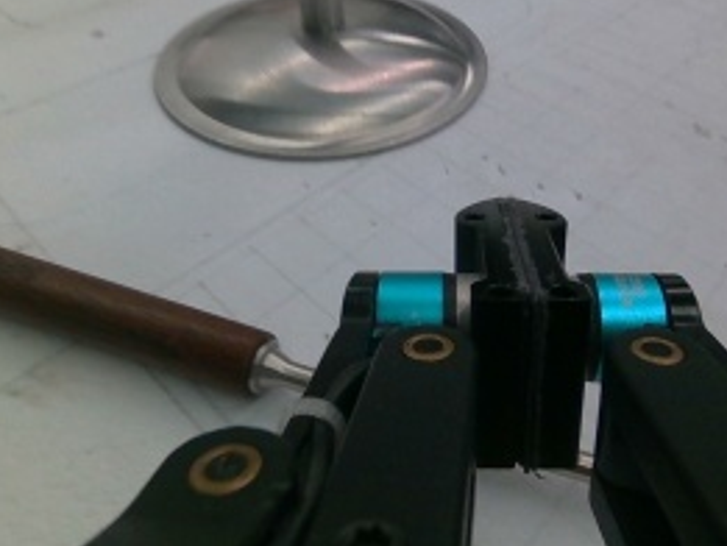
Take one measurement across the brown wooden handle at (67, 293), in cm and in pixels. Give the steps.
True size ≈ 1.5 cm
Edge pixels: (58, 324), (74, 271)
Size in pixels = √((74 - 58)² + (324 - 271)²) = 55 px
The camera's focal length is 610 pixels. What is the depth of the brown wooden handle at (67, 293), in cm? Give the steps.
Depth = focal length × true size / size in pixels = 610 × 1.5 / 55 = 16.6 cm
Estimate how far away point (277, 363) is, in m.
0.154
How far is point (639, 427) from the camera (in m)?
0.063
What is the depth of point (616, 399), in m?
0.069
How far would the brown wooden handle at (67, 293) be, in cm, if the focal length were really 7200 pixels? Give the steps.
Depth = focal length × true size / size in pixels = 7200 × 1.5 / 55 = 196.4 cm
